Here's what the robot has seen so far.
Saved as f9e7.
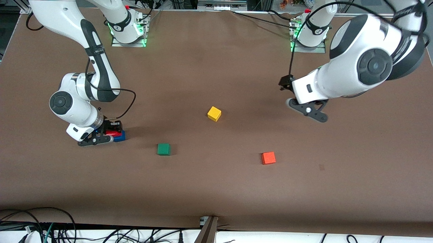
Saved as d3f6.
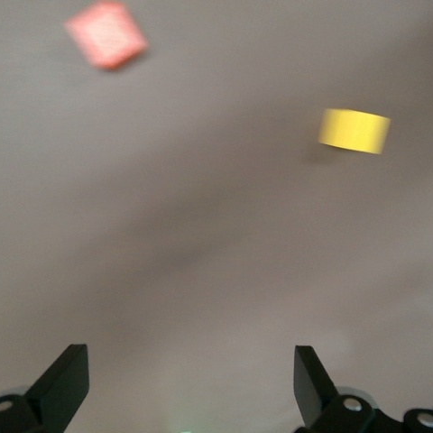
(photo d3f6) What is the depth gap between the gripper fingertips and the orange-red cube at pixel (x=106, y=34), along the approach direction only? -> About 22.3 cm along the axis.
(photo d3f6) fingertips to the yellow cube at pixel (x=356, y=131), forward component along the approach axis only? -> The yellow cube at pixel (x=356, y=131) is 32.0 cm ahead.
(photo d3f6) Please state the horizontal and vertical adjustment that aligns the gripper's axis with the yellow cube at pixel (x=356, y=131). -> 20.0 cm to the right and 15.5 cm up, then it's aligned.
